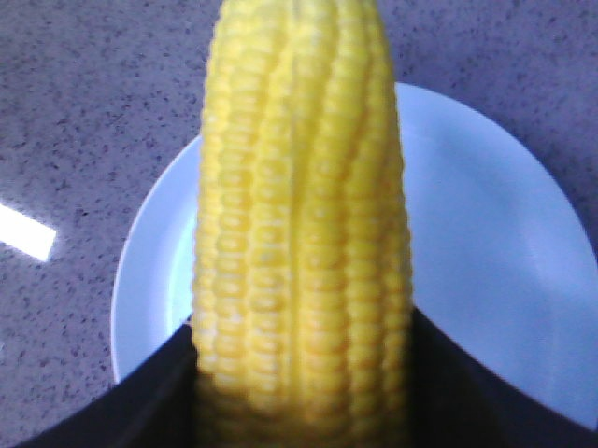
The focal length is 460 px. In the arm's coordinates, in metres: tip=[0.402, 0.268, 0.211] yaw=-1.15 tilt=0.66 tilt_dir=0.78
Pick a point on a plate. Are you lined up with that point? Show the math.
Plate: at (505, 277)
Going straight down, the gripper lands at: (307, 339)
Gap right in the picture ~ 0.058 m
Gap up in the picture ~ 0.021 m
Picture right, in the arm's axes = (cos(yaw), sin(yaw)) = (cos(-1.15), sin(-1.15)) = (0.408, -0.913)
Picture up, in the arm's axes = (-sin(yaw), cos(yaw)) = (0.913, 0.408)
Move = gap right * picture right + gap up * picture up = 0.058 * (0.408, -0.913) + 0.021 * (0.913, 0.408) = (0.043, -0.044) m
New position = tip + move = (0.402, 0.268) + (0.043, -0.044) = (0.445, 0.224) m
Distance to move = sqrt(0.043**2 + (-0.044)**2) = 0.062 m
Lined up (within 0.02 m)? 0.062 >= 0.02, so no
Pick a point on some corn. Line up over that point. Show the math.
Corn: at (302, 284)
Going straight down, the gripper lands at: (307, 339)
Gap right in the picture ~ 0.010 m
Gap up in the picture ~ 0.010 m
Picture right, in the arm's axes = (cos(yaw), sin(yaw)) = (cos(-1.15), sin(-1.15)) = (0.408, -0.913)
Picture up, in the arm's axes = (-sin(yaw), cos(yaw)) = (0.913, 0.408)
Move = gap right * picture right + gap up * picture up = 0.010 * (0.408, -0.913) + 0.010 * (0.913, 0.408) = (0.013, -0.005) m
New position = tip + move = (0.402, 0.268) + (0.013, -0.005) = (0.415, 0.263) m
Distance to move = sqrt(0.013**2 + (-0.005)**2) = 0.014 m
Lined up to begin with (within 0.02 m)? 0.014 < 0.02, so yes
